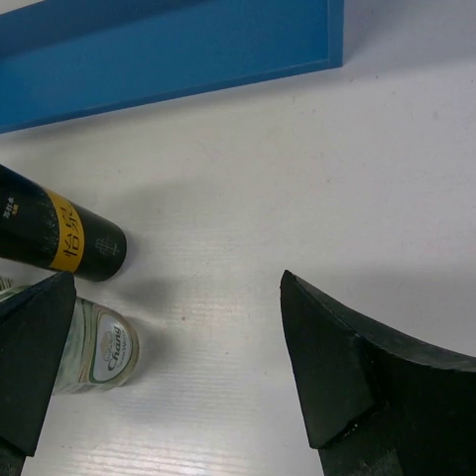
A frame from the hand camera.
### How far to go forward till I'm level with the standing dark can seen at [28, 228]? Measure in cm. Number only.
7.9

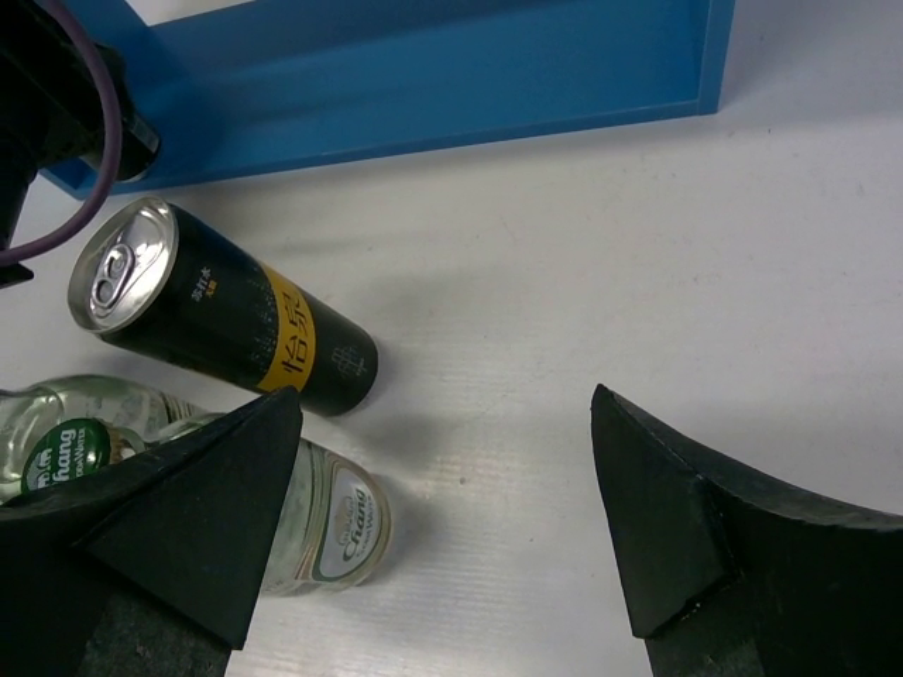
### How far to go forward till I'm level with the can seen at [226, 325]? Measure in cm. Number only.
5.8

